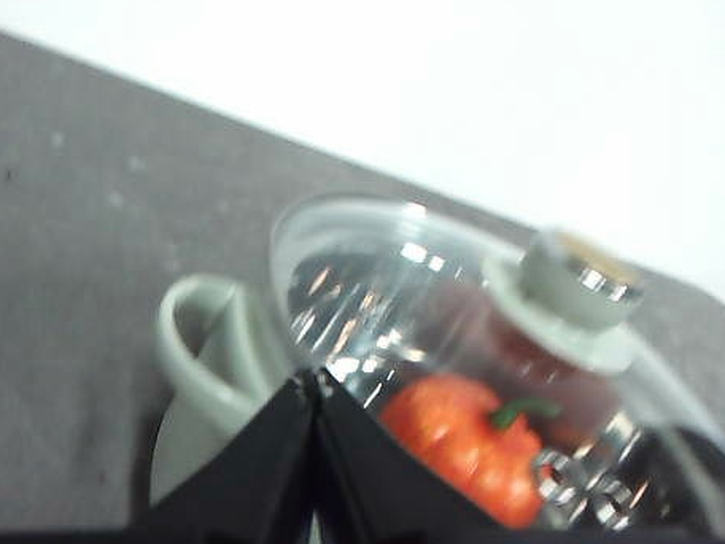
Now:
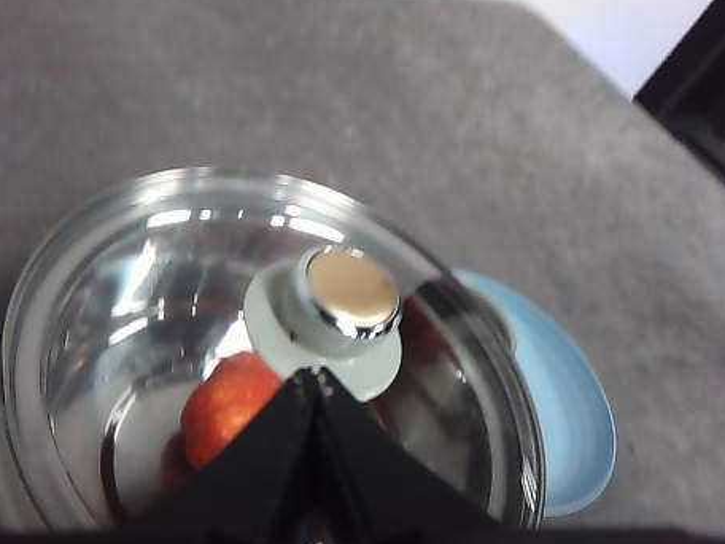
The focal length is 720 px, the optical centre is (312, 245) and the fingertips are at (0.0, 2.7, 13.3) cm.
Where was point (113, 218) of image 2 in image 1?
[347, 222]
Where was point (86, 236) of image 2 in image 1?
[322, 229]
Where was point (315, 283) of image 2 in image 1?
[560, 243]
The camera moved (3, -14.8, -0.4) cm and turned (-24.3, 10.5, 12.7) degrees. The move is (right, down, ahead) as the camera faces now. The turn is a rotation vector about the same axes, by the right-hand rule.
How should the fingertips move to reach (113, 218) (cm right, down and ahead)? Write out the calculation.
Match in image 1: (347, 222)
Lens distortion: small
Without the rotation = (347, 222) rotated by (24.3, -10.5, -12.7) degrees = (166, -101)
Disparity in y = -101 − 218 = -319 px
Pixels from centre = -101 − 245 = -346 px
Depth = (focal length × move down − pixels from centre × move ahead) / disparity = (720 × (-14.8) − (-346) × (-0.4)) / (-319) = (-10656 − 138.4) / (-319) = -10794.4 / (-319) = 33.8 cm
Right of the camera = (x − centre x) × depth / focal length = (113 − 312) × 33.8 / 720 = -9.3 cm
Down from the camera = (y − centre y) × depth / focal length = (218 − 245) × 33.8 / 720 = -1.3 cm
From the fingertips = (right, down, depth) − fingertips = (-9.3, -1.3, 33.8) − (0.0, 2.7, 13.3) = (-9.3, -4.0, 20.5) cm
Would the fingertips close on that exact spot? no
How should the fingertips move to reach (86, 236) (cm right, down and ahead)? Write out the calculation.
Match in image 1: (322, 229)
Lens distortion: small
Without the rotation = (322, 229) rotated by (24.3, -10.5, -12.7) degrees = (140, -87)
Disparity in y = -87 − 236 = -323 px
Pixels from centre = -87 − 245 = -332 px
Depth = (focal length × move down − pixels from centre × move ahead) / disparity = (720 × (-14.8) − (-332) × (-0.4)) / (-323) = (-10656 − 132.8) / (-323) = -10788.8 / (-323) = 33.4 cm
Right of the camera = (x − centre x) × depth / focal length = (86 − 312) × 33.4 / 720 = -10.5 cm
Down from the camera = (y − centre y) × depth / focal length = (236 − 245) × 33.4 / 720 = -0.4 cm
From the fingertips = (right, down, depth) − fingertips = (-10.5, -0.4, 33.4) − (0.0, 2.7, 13.3) = (-10.5, -3.1, 20.1) cm
Would the fingertips close on that exact spot? no
